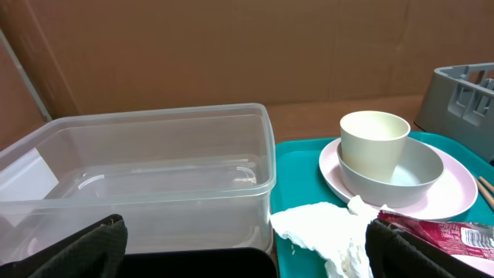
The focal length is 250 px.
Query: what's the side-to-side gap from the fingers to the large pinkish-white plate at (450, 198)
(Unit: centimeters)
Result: Right: 24.3cm
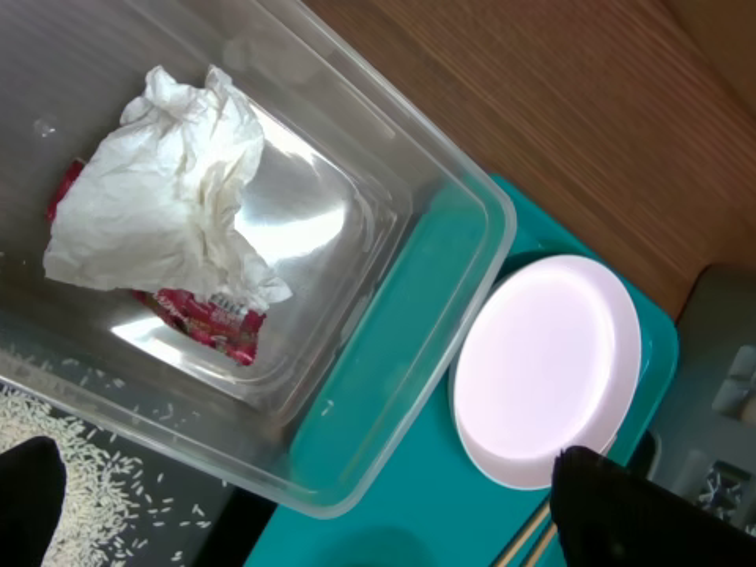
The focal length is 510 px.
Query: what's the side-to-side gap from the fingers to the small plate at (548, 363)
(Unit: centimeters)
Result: Right: 19.3cm
